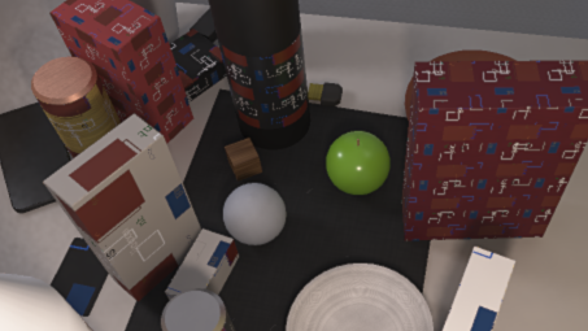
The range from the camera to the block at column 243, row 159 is 787 millimetres.
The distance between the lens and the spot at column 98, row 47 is 734 millimetres.
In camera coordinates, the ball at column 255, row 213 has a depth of 705 millimetres.
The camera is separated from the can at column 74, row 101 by 741 millimetres.
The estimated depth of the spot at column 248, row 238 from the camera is 716 millimetres.
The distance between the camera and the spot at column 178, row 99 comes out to 825 millimetres.
